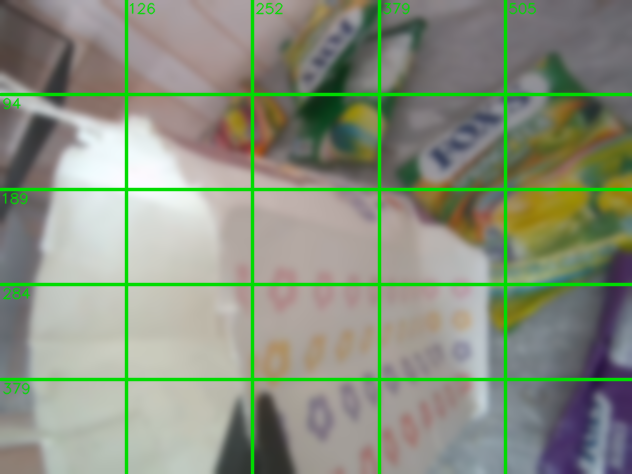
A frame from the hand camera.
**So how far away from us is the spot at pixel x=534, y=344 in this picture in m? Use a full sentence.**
Measured from the camera, the spot at pixel x=534, y=344 is 0.270 metres away.

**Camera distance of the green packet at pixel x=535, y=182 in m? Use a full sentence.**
Looking through the camera, the green packet at pixel x=535, y=182 is about 0.258 metres away.

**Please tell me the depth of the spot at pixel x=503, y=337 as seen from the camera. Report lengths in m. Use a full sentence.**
Along the camera's viewing axis, the spot at pixel x=503, y=337 is 0.280 metres out.

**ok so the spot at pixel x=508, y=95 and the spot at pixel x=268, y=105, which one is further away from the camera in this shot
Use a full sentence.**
In this photo, of the spot at pixel x=508, y=95 and the spot at pixel x=268, y=105, the more distant one is the spot at pixel x=268, y=105.

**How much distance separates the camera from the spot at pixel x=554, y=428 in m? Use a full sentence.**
The range from the camera to the spot at pixel x=554, y=428 is 0.234 metres.

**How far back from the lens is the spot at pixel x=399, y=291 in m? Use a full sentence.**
The distance from the camera to the spot at pixel x=399, y=291 is 0.168 metres.

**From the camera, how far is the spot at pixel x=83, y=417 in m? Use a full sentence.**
The distance from the camera to the spot at pixel x=83, y=417 is 0.171 metres.

